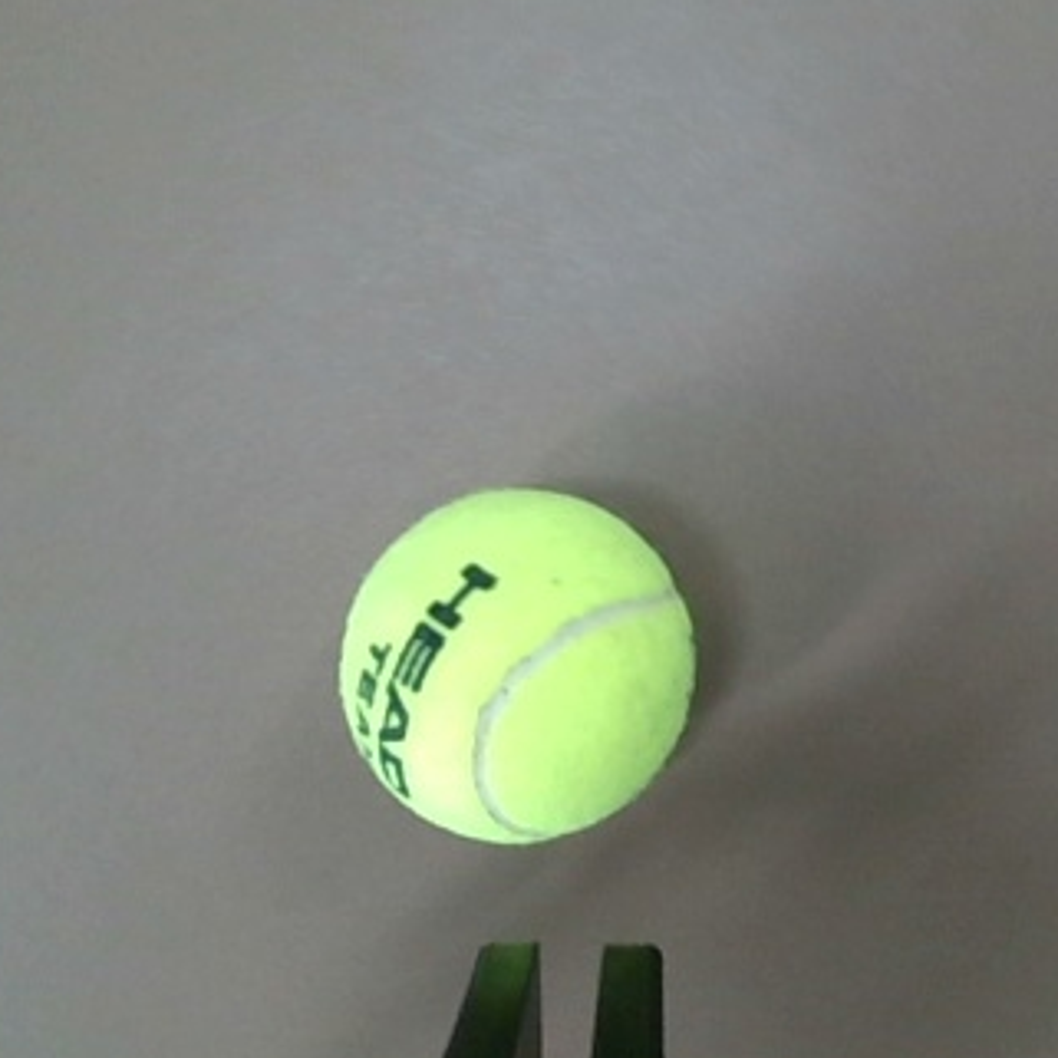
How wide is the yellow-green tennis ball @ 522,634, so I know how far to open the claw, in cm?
about 6.3 centimeters
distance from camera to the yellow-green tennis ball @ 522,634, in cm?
about 21.4 centimeters
